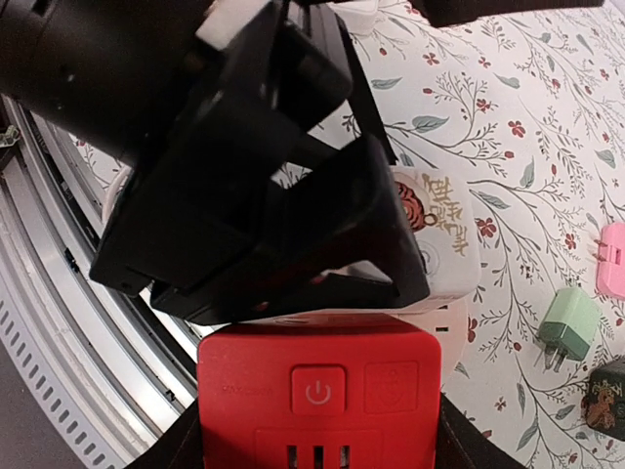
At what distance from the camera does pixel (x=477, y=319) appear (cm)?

Roughly 20.8cm.

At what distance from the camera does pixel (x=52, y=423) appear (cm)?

Roughly 18.0cm.

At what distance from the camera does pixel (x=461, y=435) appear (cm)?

Roughly 6.2cm.

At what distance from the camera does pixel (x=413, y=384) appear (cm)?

Roughly 6.9cm.

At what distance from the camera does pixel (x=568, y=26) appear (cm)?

Roughly 26.7cm.

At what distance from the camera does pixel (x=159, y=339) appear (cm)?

Roughly 20.3cm.

